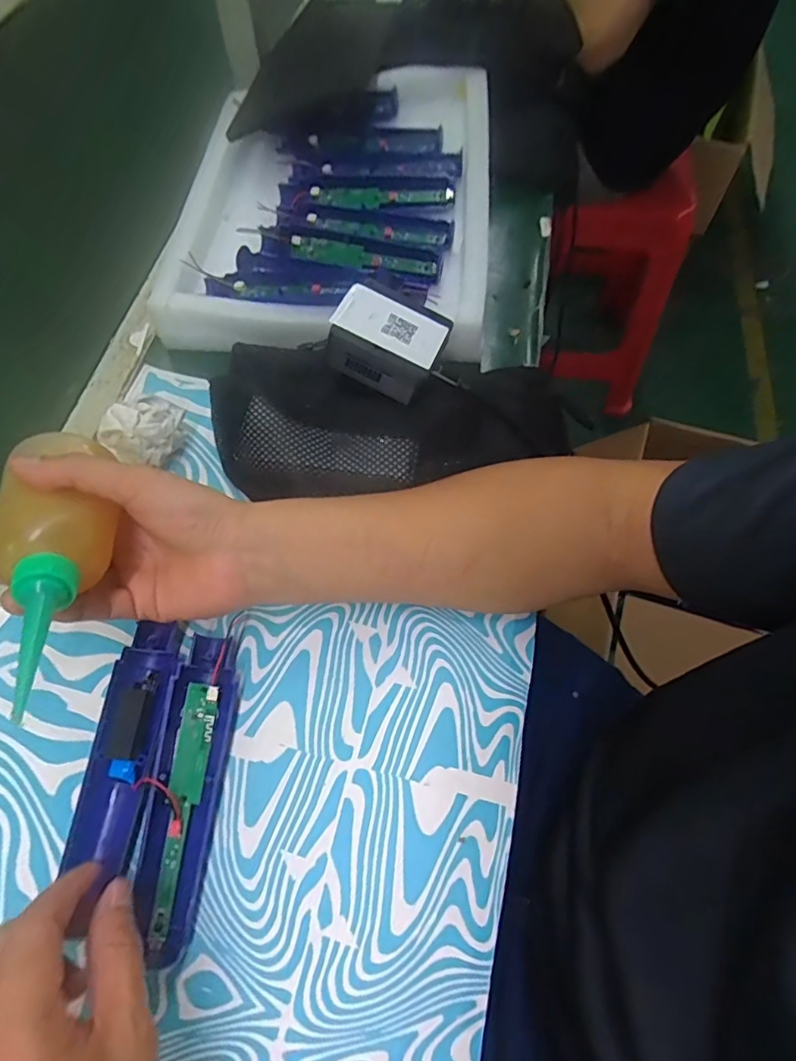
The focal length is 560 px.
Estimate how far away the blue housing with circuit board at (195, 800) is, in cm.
33.4
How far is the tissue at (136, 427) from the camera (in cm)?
43.8
